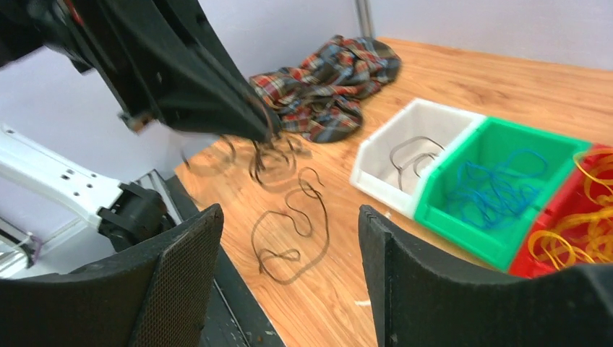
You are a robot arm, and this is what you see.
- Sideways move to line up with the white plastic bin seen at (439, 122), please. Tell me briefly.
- Estimate: 22.7 cm to the right.
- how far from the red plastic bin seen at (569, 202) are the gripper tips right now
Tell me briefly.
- I'd put it at 34.0 cm.
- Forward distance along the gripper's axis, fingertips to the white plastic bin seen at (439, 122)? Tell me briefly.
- About 30.7 cm, forward only.
